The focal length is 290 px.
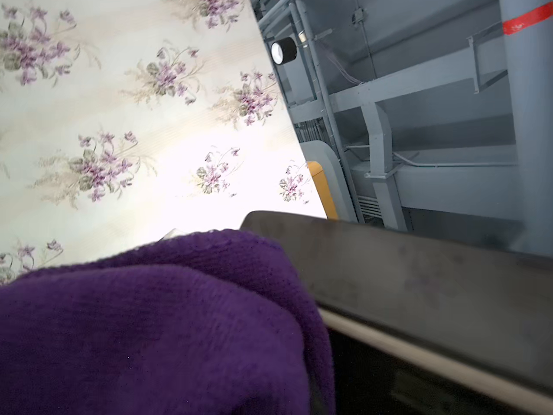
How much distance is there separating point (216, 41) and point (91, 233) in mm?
471

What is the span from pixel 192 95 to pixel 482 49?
69.45 inches

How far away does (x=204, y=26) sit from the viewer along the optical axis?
2.133 ft

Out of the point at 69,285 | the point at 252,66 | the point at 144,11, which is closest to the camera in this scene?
the point at 69,285

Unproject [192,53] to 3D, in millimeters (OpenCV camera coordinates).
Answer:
(-184, -319, 643)

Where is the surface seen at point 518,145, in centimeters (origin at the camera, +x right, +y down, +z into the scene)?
(123.3, -29.5, 144.6)

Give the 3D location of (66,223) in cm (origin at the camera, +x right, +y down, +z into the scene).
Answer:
(-39.7, 2.9, 56.2)

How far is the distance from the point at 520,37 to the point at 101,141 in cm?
165.7

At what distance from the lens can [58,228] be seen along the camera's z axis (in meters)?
0.556

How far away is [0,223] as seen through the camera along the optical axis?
514 mm

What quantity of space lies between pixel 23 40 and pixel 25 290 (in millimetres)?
646

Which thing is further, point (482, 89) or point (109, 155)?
point (482, 89)

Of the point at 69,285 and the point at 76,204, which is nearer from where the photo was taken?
the point at 69,285

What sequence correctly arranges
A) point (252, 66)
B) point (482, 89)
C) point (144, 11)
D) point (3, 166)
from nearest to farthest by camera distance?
point (3, 166), point (144, 11), point (252, 66), point (482, 89)

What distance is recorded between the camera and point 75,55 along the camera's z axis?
21.31 inches

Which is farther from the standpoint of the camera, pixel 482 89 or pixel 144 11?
pixel 482 89

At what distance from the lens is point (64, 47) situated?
532mm

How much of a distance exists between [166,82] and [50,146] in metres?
0.245

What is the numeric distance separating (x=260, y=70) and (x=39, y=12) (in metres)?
0.431

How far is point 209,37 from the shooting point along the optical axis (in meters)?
0.658

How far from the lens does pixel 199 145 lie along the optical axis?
0.671 metres

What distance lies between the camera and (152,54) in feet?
1.982

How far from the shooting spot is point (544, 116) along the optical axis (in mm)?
1325
